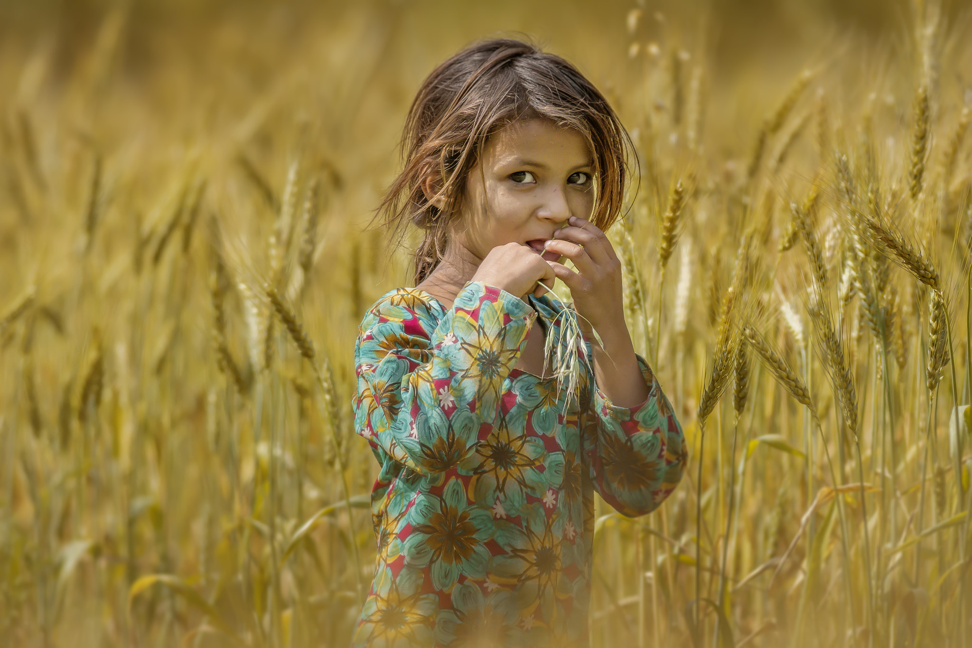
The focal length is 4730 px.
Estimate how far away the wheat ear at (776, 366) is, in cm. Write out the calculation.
Opposite edges: (744, 330), (816, 412)
True size ~ 9.6 cm
Size in the image = sqrt((816 - 744)**2 + (412 - 330)**2) = 109 px
Distance from the camera = focal length * true size / size in the image = 4730 * 9.6 / 109 = 416.6 cm
